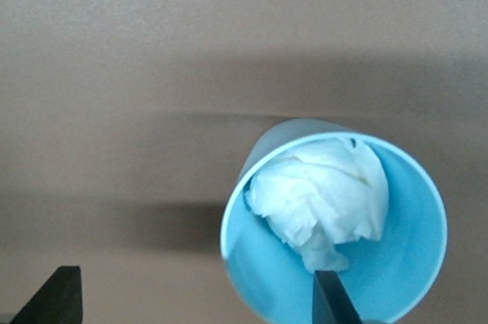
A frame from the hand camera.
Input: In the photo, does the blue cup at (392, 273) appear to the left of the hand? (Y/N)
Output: N.
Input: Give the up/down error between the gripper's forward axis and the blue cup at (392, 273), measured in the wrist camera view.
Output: Up by 0.6cm.
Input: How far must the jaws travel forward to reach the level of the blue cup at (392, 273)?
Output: 0.8cm.
